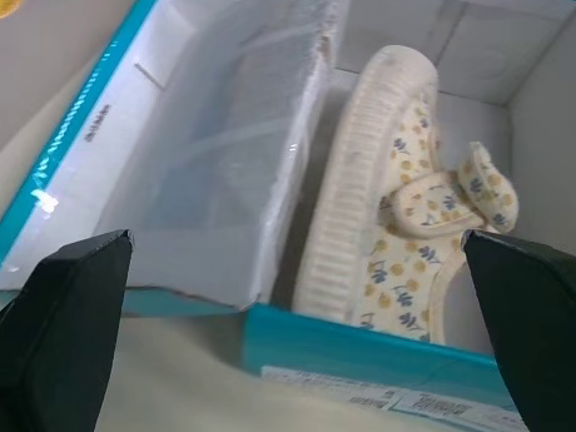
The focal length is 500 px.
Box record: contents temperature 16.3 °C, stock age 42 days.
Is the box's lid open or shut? It's open.
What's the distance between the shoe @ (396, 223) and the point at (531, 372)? 14.1 cm
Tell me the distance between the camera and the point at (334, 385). 19.5 cm
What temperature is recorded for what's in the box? The recorded temperature is 16.3 °C.
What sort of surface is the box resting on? A plain, pale surface.
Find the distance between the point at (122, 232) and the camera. 9.8 cm
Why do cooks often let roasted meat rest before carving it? Resting helps the meat hold on to its juices when it's cut.
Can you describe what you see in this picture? I see a cream shoe with a floral-patterned lining lying in an open teal and white box, with my two dark gripper fingers at the sides.
